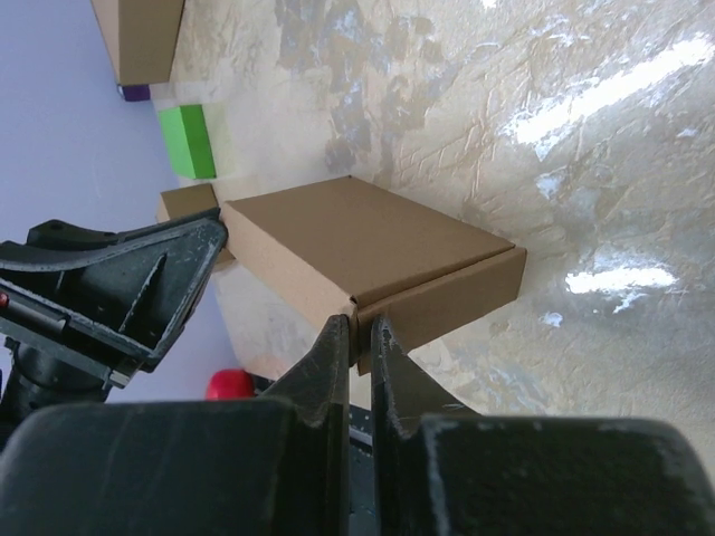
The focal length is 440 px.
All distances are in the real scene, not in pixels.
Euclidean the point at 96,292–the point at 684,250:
0.261 metres.
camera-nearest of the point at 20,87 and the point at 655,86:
The point at 655,86.
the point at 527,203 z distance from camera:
0.172 metres.
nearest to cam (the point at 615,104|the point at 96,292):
The point at 615,104.
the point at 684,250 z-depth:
0.130 metres.
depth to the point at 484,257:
0.172 metres.
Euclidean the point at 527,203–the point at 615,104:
0.047 metres.
